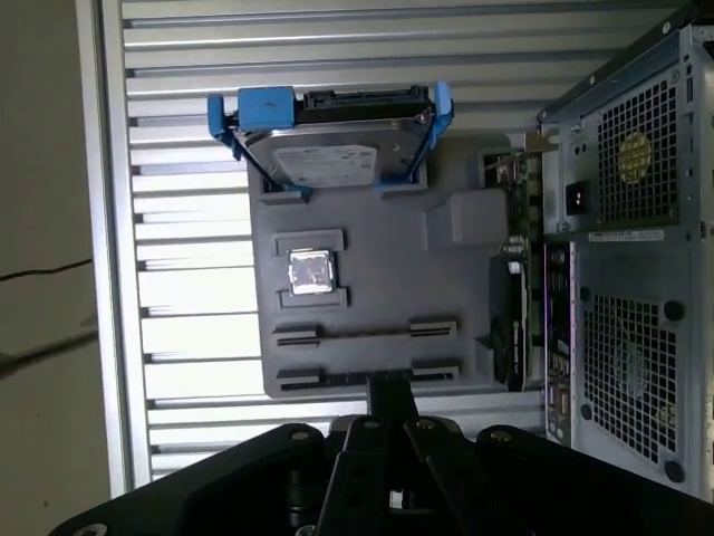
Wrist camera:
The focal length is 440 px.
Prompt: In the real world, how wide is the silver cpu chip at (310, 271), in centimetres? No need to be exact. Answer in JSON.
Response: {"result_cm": 3}

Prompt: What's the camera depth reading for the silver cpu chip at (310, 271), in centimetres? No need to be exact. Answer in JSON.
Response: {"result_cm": 35}

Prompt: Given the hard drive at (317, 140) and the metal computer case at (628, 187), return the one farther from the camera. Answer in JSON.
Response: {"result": "metal computer case"}

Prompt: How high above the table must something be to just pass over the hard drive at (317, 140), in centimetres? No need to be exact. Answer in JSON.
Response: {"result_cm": 16}

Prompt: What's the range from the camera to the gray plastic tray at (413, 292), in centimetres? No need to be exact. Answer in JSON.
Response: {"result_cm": 36}

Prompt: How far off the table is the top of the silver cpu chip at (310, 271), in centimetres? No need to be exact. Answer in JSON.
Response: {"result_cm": 2}

